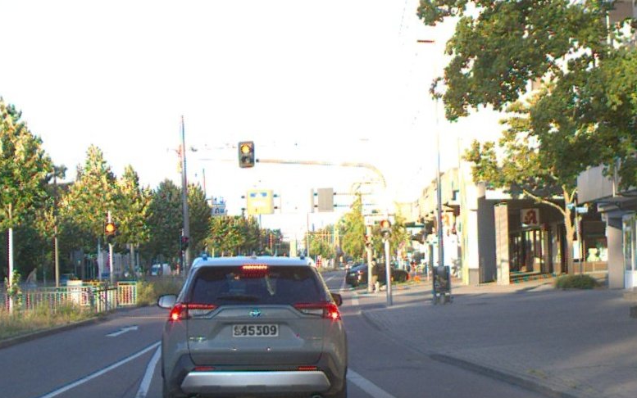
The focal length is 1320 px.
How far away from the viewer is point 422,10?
2898 cm

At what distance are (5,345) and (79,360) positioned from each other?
4.32 m

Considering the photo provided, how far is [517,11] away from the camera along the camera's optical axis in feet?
85.3

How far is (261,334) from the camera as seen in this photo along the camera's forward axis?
12.3 metres

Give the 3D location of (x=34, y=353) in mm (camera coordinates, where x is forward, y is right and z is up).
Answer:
(26023, -5585, -2895)

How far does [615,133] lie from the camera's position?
88.9ft

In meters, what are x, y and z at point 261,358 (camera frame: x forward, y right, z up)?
(12.25, -0.53, -1.41)

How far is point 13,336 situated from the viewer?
97.6 feet

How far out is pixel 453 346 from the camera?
82.1 ft

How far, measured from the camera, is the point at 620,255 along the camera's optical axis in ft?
166

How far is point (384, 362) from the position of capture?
22.5m

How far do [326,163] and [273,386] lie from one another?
37.5 meters

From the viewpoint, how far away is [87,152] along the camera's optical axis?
59.3 m

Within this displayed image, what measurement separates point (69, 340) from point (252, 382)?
19221 millimetres

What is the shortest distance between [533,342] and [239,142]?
27.2 m

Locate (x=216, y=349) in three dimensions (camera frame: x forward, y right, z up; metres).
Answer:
(12.24, -0.94, -1.33)

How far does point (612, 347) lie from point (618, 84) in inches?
225
